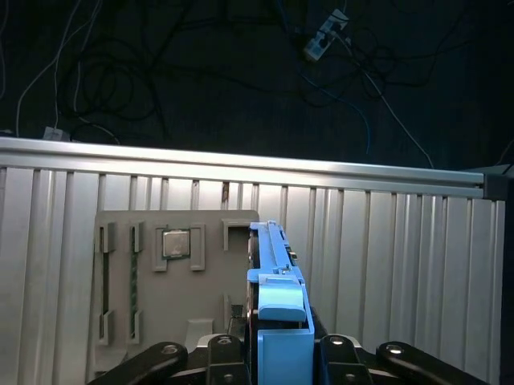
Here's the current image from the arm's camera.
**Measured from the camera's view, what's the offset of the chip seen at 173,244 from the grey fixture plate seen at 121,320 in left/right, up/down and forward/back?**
65 mm to the right, 95 mm up, 6 mm forward.

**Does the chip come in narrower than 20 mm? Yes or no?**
No.

